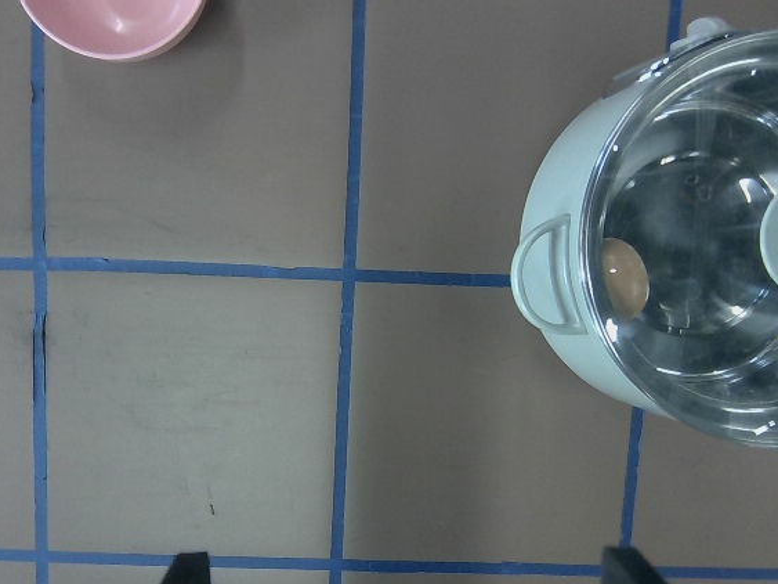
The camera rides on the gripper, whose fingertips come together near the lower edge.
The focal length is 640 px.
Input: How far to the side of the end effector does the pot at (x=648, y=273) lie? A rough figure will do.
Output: Right 21 centimeters.
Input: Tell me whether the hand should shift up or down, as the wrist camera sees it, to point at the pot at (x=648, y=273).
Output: Up.
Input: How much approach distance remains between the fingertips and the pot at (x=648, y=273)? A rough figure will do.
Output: 32 centimeters.
